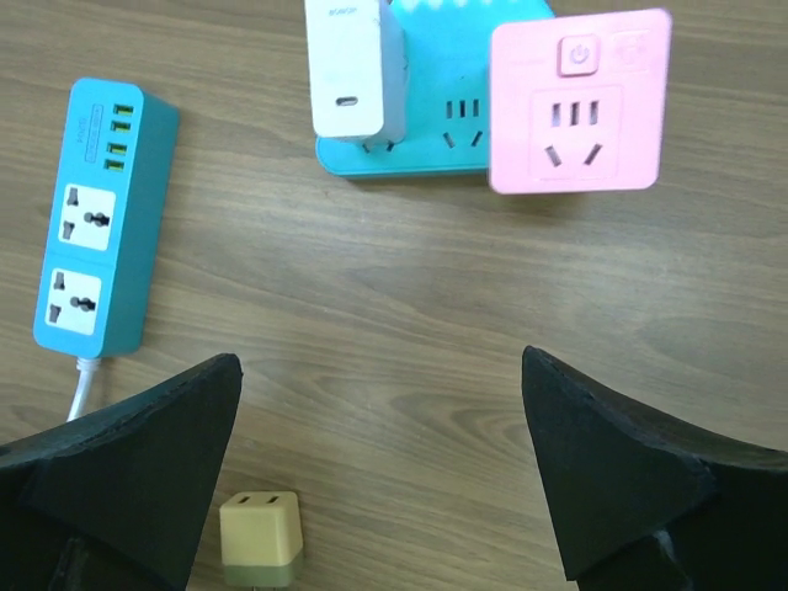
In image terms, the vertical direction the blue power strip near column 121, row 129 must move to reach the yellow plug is down.
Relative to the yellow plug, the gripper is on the right.
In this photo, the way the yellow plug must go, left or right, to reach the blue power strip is left.
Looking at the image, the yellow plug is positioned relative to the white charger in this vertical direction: down.
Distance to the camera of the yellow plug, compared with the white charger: farther.
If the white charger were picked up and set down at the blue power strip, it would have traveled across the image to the left.
